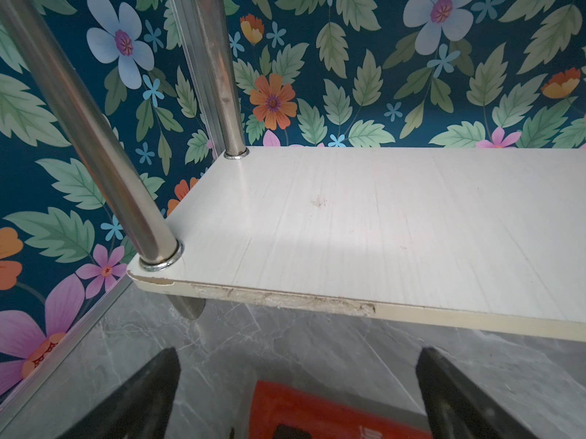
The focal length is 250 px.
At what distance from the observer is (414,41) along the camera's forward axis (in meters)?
0.342

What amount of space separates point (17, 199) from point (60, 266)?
0.236 feet

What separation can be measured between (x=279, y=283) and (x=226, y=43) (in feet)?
0.728

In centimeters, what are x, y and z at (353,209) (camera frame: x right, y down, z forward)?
(5.1, -0.8, 20.3)

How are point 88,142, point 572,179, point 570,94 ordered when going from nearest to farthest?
point 88,142, point 572,179, point 570,94

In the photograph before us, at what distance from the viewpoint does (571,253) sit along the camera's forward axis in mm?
151

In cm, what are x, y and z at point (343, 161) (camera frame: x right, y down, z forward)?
(5.5, -6.0, 26.7)

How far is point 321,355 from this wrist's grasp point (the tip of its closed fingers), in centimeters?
10.1

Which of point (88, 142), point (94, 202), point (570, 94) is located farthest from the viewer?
point (570, 94)

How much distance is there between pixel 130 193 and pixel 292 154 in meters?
0.182

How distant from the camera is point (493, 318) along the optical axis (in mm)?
128

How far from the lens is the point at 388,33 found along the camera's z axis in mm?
345

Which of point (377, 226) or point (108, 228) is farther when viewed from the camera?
point (108, 228)

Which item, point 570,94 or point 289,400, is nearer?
point 289,400

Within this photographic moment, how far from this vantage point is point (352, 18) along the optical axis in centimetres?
34.6

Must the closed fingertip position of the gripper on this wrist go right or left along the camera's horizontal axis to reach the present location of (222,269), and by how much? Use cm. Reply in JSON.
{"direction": "left", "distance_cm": 4.9}

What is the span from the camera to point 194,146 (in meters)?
0.450

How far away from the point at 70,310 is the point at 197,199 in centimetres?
19.3

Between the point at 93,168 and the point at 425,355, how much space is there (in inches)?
6.77

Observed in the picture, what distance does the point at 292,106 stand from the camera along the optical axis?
438 mm

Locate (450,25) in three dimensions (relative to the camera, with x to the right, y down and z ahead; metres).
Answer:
(0.210, -0.242, 0.323)

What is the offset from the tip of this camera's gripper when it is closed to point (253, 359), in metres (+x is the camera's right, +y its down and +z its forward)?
(-0.031, 0.047, 0.091)

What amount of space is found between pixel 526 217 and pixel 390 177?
105 millimetres

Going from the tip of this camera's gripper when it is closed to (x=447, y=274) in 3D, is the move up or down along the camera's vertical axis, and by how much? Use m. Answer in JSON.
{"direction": "up", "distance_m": 0.020}

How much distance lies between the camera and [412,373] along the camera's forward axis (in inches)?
6.59

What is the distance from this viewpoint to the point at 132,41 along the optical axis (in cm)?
32.1

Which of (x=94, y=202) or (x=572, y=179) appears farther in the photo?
(x=94, y=202)
